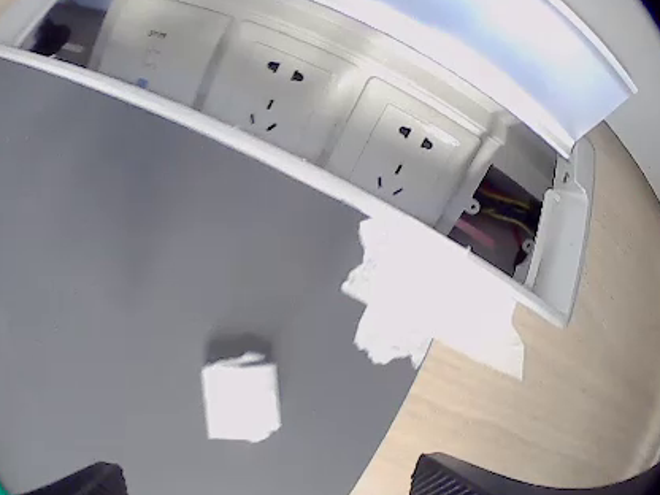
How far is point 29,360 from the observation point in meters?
0.130

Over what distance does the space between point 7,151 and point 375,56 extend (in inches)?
8.54

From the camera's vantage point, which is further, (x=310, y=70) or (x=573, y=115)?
(x=310, y=70)

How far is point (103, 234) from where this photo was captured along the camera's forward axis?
0.474ft

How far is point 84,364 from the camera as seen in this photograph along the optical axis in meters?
0.136

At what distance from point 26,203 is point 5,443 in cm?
10.8

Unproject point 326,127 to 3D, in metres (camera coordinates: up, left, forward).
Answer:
(0.075, 0.001, 0.275)

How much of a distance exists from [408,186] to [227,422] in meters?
0.197

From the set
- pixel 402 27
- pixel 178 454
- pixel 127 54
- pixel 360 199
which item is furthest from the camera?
pixel 127 54

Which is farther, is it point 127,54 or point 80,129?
point 127,54

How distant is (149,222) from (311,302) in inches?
2.49

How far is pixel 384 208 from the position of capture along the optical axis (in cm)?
16.7

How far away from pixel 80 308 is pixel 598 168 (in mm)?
269

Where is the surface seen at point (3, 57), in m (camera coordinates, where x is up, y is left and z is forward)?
(0.099, 0.159, 0.140)

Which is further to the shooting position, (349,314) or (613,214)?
(613,214)

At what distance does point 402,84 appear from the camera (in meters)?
0.262

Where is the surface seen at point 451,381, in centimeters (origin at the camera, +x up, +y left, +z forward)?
(-5.3, -5.0, 16.4)

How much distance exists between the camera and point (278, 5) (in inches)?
9.54

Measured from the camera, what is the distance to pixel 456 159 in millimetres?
277

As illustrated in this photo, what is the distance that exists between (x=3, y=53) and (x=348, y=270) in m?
0.202

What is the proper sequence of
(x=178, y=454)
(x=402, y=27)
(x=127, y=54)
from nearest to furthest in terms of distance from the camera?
(x=178, y=454)
(x=402, y=27)
(x=127, y=54)

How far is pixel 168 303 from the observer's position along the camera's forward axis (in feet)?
0.480

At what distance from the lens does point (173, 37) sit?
253mm
